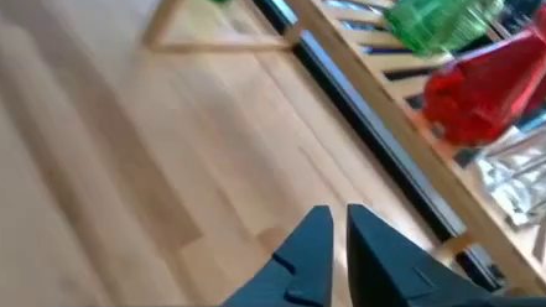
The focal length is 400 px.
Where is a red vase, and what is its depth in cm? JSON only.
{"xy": [479, 90], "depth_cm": 27.5}
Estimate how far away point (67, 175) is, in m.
0.28
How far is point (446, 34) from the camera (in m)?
0.39
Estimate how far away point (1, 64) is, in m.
0.30
